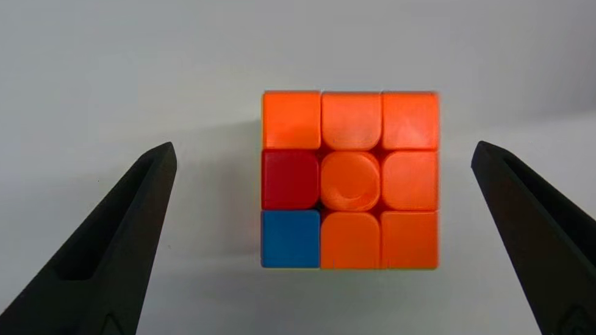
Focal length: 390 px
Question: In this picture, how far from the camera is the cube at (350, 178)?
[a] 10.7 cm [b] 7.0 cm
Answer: a

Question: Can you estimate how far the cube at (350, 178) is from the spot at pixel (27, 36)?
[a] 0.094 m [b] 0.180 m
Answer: b

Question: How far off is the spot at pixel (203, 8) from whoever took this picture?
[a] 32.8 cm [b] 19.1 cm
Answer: b

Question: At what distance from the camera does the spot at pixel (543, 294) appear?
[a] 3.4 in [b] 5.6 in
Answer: a

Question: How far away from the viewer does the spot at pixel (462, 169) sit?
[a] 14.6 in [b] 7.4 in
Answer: b

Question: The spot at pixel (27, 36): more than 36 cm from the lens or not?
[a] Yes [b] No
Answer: b

